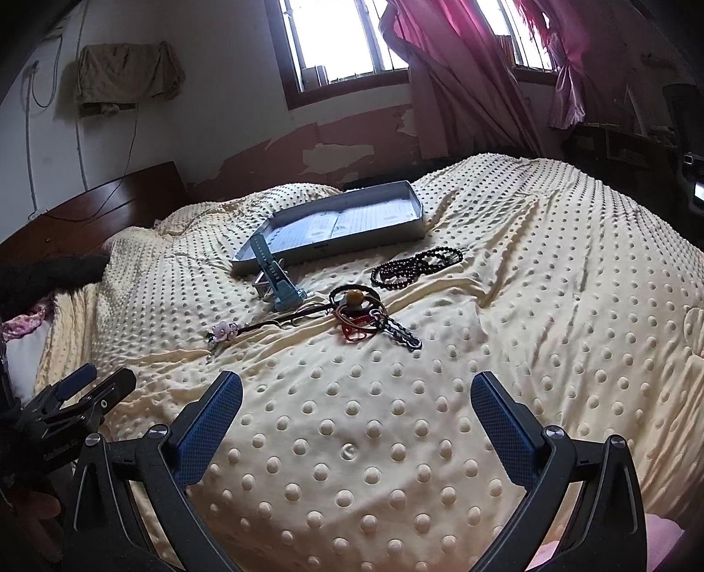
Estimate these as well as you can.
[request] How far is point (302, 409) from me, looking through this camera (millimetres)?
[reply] 175 mm
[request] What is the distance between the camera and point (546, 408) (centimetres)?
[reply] 13.9 cm
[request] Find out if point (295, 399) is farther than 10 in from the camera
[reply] no
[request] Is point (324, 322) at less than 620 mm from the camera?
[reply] yes
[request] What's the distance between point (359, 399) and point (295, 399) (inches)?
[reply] 1.8 in
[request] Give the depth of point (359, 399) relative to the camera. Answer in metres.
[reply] 0.176 m
